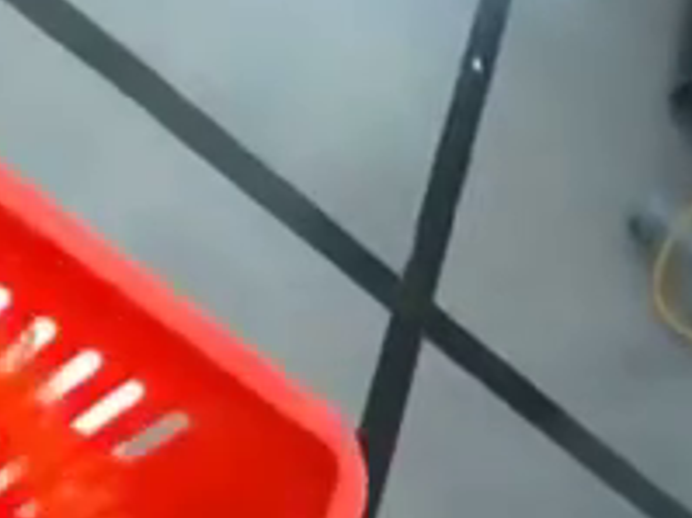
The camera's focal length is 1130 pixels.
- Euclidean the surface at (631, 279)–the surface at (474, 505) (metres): 0.65
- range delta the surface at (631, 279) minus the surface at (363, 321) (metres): 0.51
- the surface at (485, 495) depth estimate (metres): 1.77
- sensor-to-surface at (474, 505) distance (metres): 1.74
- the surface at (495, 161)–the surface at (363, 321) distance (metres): 0.49
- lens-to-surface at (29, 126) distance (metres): 1.41
